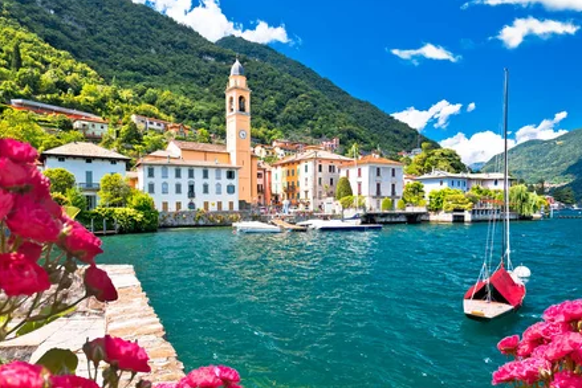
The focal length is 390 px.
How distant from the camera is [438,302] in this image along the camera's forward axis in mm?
13217

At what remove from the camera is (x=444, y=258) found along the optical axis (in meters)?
23.5

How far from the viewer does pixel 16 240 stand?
969mm

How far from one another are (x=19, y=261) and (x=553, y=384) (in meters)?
1.95

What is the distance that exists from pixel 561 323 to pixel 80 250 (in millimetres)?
2110

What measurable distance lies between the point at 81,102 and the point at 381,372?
84.2 m

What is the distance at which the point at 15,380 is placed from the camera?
64 centimetres

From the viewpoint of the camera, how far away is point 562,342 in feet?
5.35

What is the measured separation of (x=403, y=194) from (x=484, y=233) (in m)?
24.1

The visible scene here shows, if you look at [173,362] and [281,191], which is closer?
[173,362]

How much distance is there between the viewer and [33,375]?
66 cm

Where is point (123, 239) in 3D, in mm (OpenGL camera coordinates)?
(-13755, -3715, -31170)

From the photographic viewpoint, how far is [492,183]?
7977 cm

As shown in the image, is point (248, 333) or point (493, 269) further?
point (493, 269)

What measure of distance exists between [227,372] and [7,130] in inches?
1852

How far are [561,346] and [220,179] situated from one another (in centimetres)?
4819

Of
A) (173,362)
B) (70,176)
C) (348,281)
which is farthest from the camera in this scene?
(70,176)

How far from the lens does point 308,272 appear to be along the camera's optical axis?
18.1 meters

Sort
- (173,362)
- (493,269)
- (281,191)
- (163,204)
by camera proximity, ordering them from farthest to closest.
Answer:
1. (281,191)
2. (163,204)
3. (493,269)
4. (173,362)

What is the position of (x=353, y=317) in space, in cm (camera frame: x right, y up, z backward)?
(174, -349, -1104)

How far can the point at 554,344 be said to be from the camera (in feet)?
5.45

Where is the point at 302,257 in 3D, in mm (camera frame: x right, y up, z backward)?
(653, -3747, -22857)

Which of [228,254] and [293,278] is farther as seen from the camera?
[228,254]
